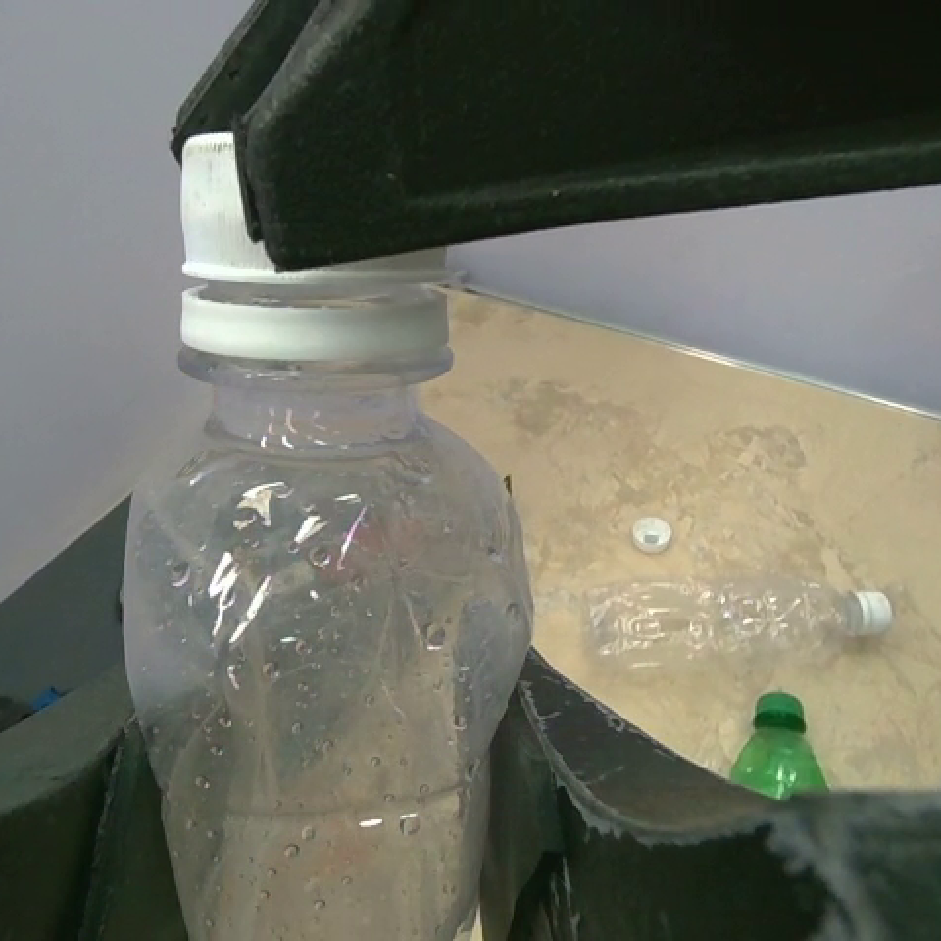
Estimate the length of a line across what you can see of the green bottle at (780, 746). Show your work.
Real size ≈ 4.5 cm
Edge pixels: (736, 761), (805, 739)
Size in the image = sqrt((805 - 736)^2 + (761 - 739)^2) = 72 px
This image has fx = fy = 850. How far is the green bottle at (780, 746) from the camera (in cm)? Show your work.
Depth = focal length * real size / size in the image = 850 * 4.5 / 72 = 53.1 cm
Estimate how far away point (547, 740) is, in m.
0.085
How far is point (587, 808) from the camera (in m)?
0.063
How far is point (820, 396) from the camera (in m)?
0.805
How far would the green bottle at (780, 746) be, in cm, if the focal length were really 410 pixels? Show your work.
Depth = focal length * real size / size in the image = 410 * 4.5 / 72 = 25.6 cm
